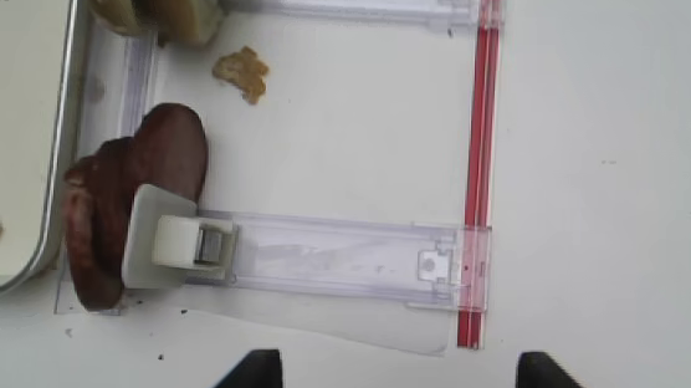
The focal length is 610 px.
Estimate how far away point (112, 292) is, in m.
0.239
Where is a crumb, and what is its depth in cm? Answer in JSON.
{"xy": [241, 69], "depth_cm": 28.7}
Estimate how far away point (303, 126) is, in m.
0.284
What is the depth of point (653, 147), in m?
0.278
